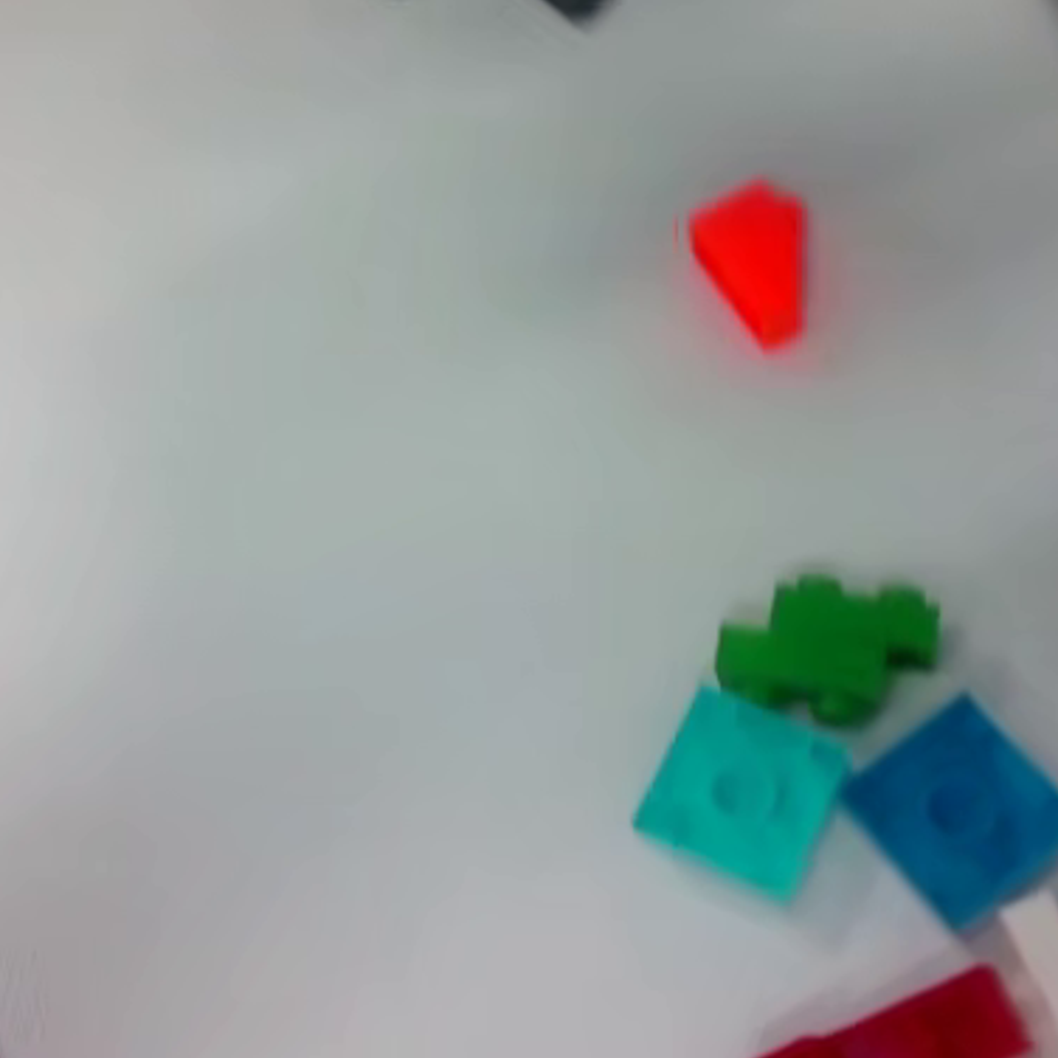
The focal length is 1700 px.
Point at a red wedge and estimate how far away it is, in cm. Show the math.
Pixel: (752, 260)
Edge pixels: (747, 184), (747, 333)
Size in pixels = 333 − 184 = 149 px
Real size ≈ 3.2 cm
Depth = focal length × real size / size in pixels = 1700 × 3.2 / 149 = 36.5 cm
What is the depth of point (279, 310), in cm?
40.5
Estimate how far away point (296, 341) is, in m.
0.40
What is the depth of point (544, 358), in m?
0.38
